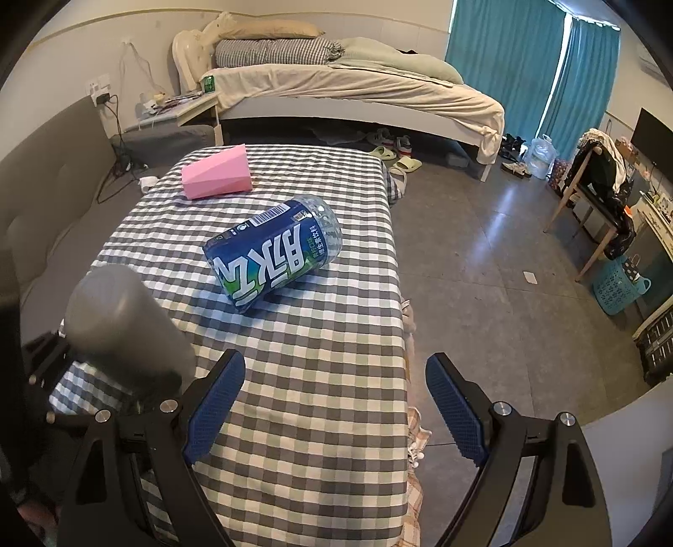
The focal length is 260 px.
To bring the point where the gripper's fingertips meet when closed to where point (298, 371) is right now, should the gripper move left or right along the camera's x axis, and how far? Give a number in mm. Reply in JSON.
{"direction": "left", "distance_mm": 30}

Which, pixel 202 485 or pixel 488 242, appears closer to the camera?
pixel 202 485

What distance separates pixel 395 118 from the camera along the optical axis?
1.296m

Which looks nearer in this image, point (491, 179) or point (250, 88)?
point (250, 88)

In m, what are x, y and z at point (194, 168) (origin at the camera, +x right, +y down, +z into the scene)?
(-0.192, -0.156, 0.290)

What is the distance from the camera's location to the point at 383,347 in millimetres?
210

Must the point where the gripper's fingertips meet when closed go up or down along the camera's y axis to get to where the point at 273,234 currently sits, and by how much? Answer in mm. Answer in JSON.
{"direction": "up", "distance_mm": 74}

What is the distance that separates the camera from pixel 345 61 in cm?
134.0

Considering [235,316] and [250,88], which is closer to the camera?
[235,316]

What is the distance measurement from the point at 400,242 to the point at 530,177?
2.076 metres

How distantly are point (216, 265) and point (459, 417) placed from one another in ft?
0.565

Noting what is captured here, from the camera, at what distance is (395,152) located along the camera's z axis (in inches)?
61.03

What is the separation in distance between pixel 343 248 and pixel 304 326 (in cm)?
10.2

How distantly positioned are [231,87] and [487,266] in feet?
5.779

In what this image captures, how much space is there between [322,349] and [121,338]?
14.9 centimetres

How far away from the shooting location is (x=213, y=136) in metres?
0.795

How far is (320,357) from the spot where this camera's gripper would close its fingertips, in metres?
0.077

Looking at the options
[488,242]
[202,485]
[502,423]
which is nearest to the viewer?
[502,423]

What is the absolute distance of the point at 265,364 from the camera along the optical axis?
193 millimetres

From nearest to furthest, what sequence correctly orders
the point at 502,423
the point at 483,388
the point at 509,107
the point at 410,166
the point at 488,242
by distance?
the point at 502,423
the point at 483,388
the point at 488,242
the point at 410,166
the point at 509,107

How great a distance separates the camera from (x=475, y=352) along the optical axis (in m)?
0.762

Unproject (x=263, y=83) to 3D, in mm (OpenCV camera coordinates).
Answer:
(-440, -1214, 1185)

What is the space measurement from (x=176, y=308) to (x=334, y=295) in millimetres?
154

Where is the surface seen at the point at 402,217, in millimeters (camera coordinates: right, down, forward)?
(312, -307, 1168)

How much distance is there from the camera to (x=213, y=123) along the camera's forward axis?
1258 mm

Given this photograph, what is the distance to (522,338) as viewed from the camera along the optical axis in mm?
798

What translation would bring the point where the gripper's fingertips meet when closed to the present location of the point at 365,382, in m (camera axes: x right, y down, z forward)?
(0.022, 0.040, 0.061)
